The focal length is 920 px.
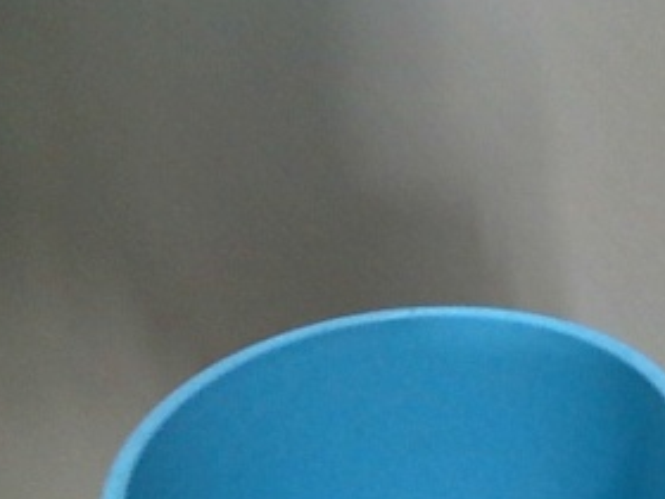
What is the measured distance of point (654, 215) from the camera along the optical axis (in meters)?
0.22

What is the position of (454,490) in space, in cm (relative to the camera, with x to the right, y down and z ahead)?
(2.2, 4.3, 16.2)

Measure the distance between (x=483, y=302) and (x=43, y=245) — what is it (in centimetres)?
10.4

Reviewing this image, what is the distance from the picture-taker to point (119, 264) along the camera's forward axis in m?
0.23

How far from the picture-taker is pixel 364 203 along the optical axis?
224mm

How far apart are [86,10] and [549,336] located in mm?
141

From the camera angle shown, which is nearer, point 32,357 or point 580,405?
point 580,405

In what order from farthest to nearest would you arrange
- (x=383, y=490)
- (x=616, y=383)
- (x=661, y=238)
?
(x=661, y=238) → (x=383, y=490) → (x=616, y=383)

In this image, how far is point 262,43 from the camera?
0.746 ft

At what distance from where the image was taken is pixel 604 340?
14.2 cm

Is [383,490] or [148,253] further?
[148,253]

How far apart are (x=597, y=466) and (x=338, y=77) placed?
11.8 cm

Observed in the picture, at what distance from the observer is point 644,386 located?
0.13m

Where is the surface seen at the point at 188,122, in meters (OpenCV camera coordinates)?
(-0.033, -0.029, 0.228)

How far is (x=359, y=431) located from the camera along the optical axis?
160mm

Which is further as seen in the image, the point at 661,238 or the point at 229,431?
the point at 661,238

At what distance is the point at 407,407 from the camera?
0.16m

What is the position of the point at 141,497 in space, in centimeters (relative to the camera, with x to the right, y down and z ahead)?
(-2.6, 3.4, 12.8)

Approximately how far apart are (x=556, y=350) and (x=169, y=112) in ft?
0.39

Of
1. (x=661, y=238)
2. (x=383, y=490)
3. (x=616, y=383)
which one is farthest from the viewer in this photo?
(x=661, y=238)

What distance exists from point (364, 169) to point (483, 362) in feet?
0.27

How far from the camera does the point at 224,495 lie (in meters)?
0.15
